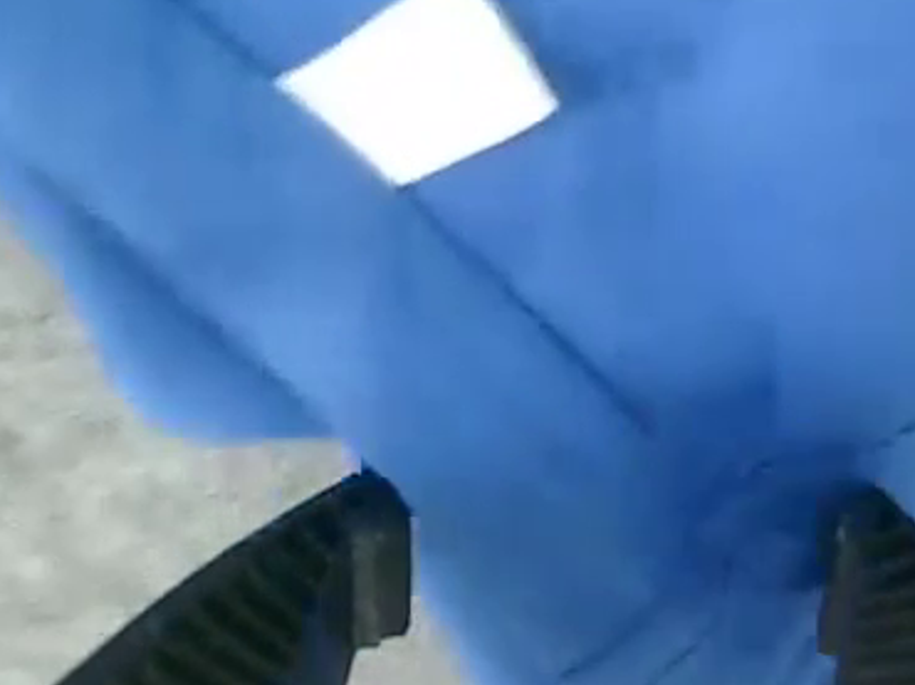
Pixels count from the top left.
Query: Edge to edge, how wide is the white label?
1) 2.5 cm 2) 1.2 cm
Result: 1
